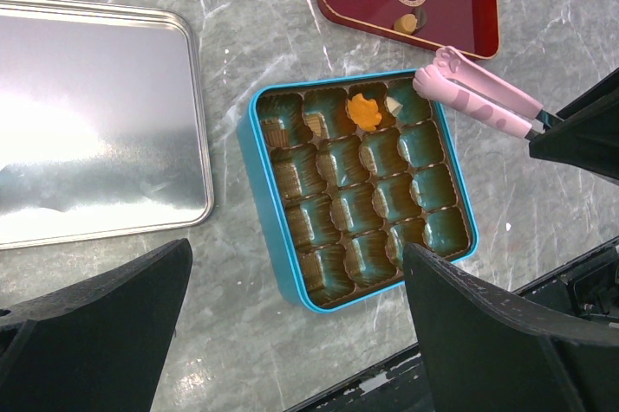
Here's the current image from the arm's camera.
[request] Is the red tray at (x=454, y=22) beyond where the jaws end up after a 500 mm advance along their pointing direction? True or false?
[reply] False
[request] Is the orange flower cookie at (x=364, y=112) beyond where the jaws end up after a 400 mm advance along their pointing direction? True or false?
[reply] False
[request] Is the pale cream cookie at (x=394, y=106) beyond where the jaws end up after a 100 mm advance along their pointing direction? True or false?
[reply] True
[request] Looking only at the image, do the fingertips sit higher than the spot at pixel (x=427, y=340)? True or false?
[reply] True.
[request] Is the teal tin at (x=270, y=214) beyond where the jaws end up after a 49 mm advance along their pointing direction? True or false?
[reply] True
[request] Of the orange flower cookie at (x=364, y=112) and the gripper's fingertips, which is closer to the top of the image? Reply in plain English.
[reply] The orange flower cookie at (x=364, y=112) is closer to the top edge than the gripper's fingertips.
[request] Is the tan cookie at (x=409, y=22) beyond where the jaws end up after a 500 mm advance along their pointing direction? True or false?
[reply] False
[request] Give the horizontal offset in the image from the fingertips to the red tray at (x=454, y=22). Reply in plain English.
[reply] The left/right displacement of the red tray at (x=454, y=22) relative to the tool tip is 178 mm right.
